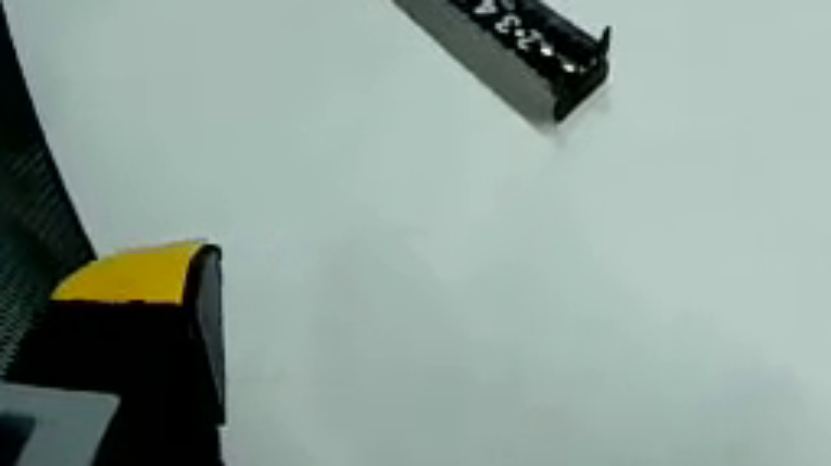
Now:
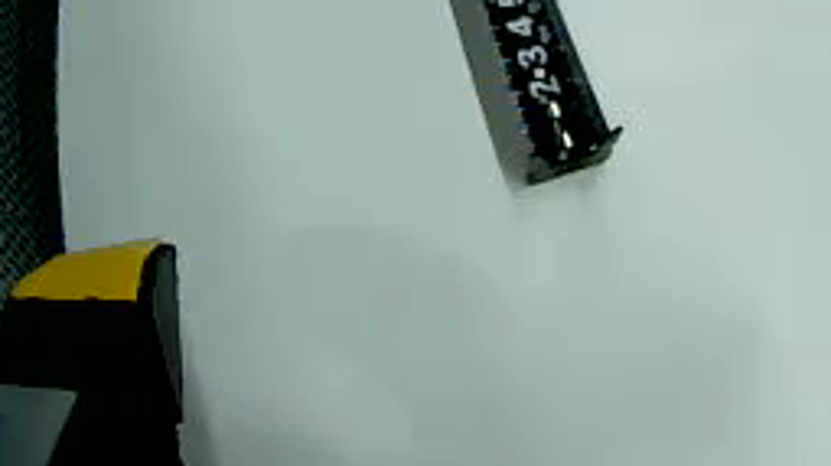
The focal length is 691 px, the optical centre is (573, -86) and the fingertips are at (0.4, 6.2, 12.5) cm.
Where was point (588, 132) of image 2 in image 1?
[583, 52]
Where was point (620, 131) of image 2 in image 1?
[602, 37]
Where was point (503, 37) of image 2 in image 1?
[478, 19]
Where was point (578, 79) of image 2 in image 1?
[553, 21]
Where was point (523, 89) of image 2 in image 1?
[514, 47]
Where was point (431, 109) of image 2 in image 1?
[428, 99]
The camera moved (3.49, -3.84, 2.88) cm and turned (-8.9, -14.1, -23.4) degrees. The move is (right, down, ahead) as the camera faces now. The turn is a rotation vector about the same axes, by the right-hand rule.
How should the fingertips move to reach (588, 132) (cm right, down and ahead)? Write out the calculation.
In image 1: (583, 52)
Lens distortion: small
Corrected for the turn = (583, 52) rotated by (8.9, 14.1, 23.4) degrees = (716, -25)
Disparity in y = -25 - 132 = -157 px
Pixels from centre = -25 - (-86) = 61 px
Depth = (focal length * move down - pixels from centre * move ahead) / disparity = (691 * (-3.84) - 61 * 2.88) / (-157) = (-2653.44 - 175.68) / (-157) = -2829.12 / (-157) = 18.0 cm
Right of the camera: about 0.4 cm
Down from the camera: about 5.9 cm
From the fingertips = (right, down, depth) - fingertips = (0.4, 5.9, 18.0) - (0.4, 6.2, 12.5) = (0.0, -0.3, 5.5) cm
Between the fingers? no
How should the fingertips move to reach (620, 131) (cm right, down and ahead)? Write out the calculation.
In image 1: (602, 37)
Lens distortion: small
Corrected for the turn = (602, 37) rotated by (8.9, 14.1, 23.4) degrees = (740, -31)
Disparity in y = -31 - 131 = -162 px
Pixels from centre = -31 - (-86) = 55 px
Depth = (focal length * move down - pixels from centre * move ahead) / disparity = (691 * (-3.84) - 55 * 2.88) / (-162) = (-2653.44 - 158.4) / (-162) = -2811.84 / (-162) = 17.4 cm
Right of the camera: about 1.2 cm
Down from the camera: about 5.6 cm
From the fingertips = (right, down, depth) - fingertips = (1.2, 5.6, 17.4) - (0.4, 6.2, 12.5) = (0.8, -0.6, 4.9) cm
Between the fingers? no
